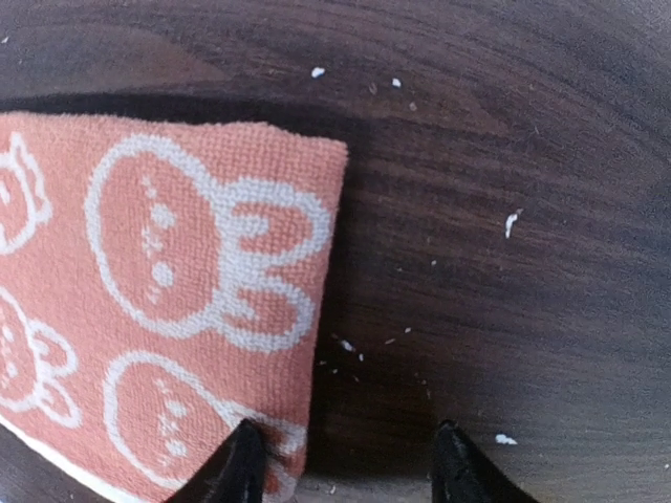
1. Tell me how far it is between the point at (x=390, y=383) and the point at (x=432, y=331).
[A] 0.7 inches
[B] 1.3 inches
[C] 2.4 inches
[D] 4.2 inches
A
2. What's the range from the camera to the point at (x=390, y=383)?
[A] 1.8 inches
[B] 3.8 inches
B
3. Along the viewing direction, how far away is the point at (x=432, y=331)?
[A] 2.2 inches
[B] 3.7 inches
B
4. What depth would a depth sensor at the camera report for the point at (x=255, y=167)?
[A] 2.8 inches
[B] 8.5 inches
[C] 4.9 inches
A
